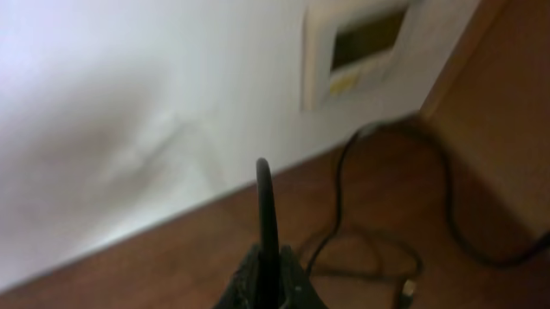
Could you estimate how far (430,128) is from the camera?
19.17 inches

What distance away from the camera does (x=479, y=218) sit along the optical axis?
40.3 cm

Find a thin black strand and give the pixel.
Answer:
(339, 197)

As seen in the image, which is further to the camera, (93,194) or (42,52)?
(93,194)

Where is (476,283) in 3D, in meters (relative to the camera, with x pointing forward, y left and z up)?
(0.360, -0.259, -0.166)

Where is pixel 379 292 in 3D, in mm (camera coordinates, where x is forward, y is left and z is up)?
(360, -134, -178)

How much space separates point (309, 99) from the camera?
1.051 feet

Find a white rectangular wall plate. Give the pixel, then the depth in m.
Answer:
(357,51), 0.283 m

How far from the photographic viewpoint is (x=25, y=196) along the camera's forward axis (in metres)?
0.265

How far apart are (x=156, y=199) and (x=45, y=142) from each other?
0.532 feet

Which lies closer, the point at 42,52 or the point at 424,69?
the point at 42,52

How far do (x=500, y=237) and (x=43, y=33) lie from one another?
1.763 feet

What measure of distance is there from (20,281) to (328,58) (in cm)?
50.2

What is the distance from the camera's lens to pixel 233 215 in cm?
42.3

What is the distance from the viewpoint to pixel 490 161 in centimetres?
42.2

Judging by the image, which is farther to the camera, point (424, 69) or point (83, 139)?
point (424, 69)

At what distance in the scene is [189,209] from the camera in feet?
1.415

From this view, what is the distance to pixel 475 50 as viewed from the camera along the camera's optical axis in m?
0.385

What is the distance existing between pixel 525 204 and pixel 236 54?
17.46 inches
